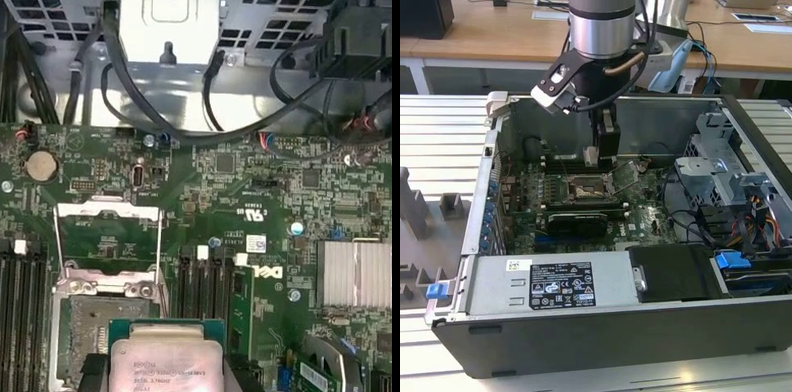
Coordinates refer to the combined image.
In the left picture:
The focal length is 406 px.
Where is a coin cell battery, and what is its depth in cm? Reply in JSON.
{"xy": [40, 164], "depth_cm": 26.7}
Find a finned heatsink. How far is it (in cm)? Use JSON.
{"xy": [354, 275], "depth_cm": 25.5}
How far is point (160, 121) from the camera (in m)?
0.236
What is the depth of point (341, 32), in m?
0.201
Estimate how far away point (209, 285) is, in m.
0.263
